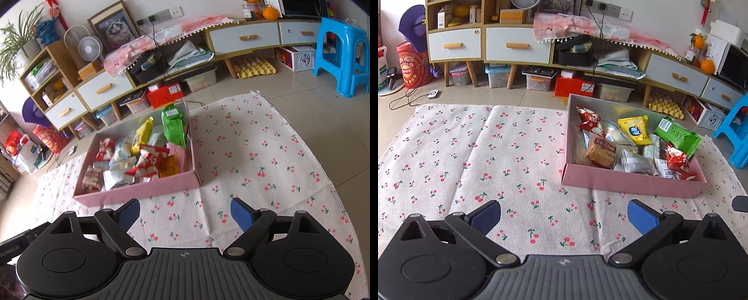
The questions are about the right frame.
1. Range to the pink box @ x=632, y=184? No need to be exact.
11 inches.
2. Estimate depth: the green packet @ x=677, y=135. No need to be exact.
13 inches.
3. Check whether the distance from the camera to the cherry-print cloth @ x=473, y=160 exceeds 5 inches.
Yes.
